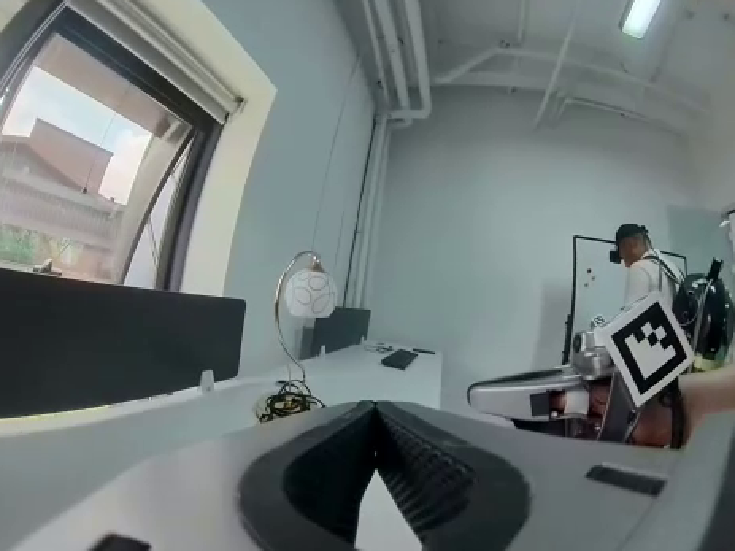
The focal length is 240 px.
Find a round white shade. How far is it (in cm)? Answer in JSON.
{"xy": [310, 294], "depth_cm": 53.4}
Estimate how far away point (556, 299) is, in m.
1.699
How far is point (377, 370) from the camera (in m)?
1.055
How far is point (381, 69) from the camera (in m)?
1.427
